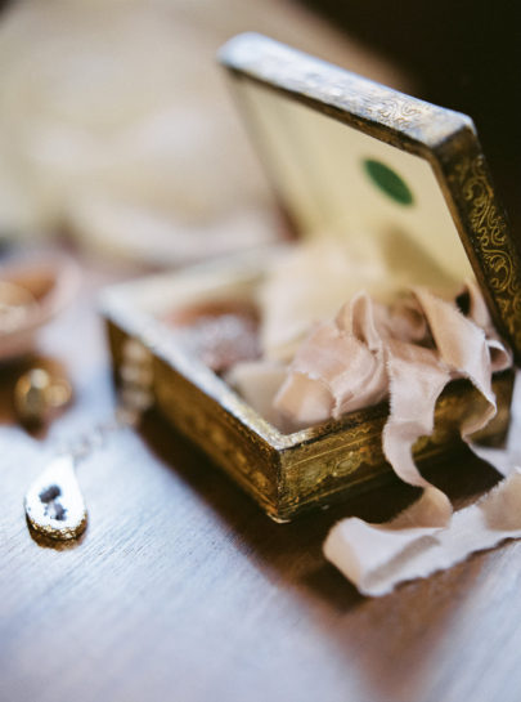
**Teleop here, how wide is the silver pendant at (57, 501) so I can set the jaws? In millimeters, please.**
19mm

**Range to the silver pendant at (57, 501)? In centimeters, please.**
34.2cm

